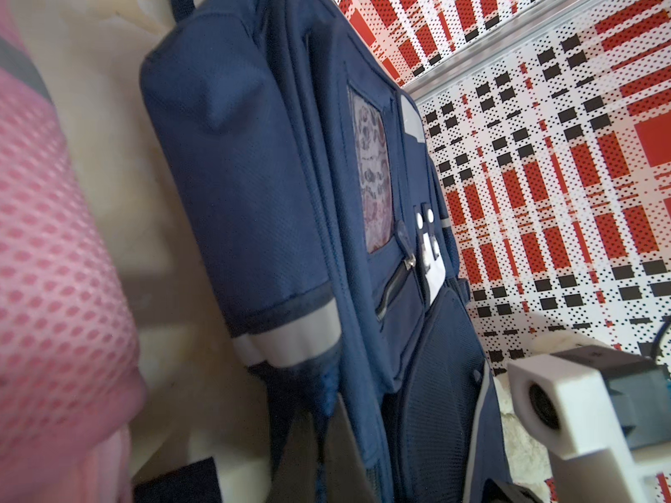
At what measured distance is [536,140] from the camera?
1.743 ft

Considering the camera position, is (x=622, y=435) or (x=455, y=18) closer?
(x=622, y=435)

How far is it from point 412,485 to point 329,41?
20.8 cm

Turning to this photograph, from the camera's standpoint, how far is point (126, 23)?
0.117m

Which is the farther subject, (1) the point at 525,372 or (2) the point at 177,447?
(1) the point at 525,372

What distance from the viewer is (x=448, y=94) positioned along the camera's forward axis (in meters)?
0.609

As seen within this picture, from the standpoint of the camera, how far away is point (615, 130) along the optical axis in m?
0.477

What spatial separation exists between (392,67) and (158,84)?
58.7cm

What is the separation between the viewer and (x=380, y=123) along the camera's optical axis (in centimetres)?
20.3

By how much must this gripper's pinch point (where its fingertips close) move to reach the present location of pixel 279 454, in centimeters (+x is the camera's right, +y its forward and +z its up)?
(-1.6, 2.0, -2.9)

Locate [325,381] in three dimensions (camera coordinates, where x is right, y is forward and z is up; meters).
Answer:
(-0.003, 0.086, -0.037)

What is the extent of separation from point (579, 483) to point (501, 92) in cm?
60.3

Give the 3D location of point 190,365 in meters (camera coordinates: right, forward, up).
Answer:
(-0.059, 0.111, -0.044)

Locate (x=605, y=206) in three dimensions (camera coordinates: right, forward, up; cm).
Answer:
(42.9, 48.2, 6.8)

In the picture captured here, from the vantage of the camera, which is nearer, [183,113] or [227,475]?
[183,113]

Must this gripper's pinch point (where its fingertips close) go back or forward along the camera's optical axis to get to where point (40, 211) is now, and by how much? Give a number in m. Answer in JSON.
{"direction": "back", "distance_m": 0.046}

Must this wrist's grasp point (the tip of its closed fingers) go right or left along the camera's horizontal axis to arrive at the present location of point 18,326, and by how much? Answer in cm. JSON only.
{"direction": "left", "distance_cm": 4.9}

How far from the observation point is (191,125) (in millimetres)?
78

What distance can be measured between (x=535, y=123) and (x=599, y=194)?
0.499 ft

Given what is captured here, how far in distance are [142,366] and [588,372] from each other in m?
0.177

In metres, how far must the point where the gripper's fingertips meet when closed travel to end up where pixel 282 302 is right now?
0.038

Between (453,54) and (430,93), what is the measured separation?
74 mm

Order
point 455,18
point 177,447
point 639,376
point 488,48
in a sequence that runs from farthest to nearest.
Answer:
point 488,48 > point 455,18 > point 639,376 > point 177,447

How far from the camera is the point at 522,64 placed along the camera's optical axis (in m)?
0.540

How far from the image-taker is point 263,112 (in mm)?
86

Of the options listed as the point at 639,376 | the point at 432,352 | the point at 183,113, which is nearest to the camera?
the point at 183,113

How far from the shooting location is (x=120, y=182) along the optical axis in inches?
4.00
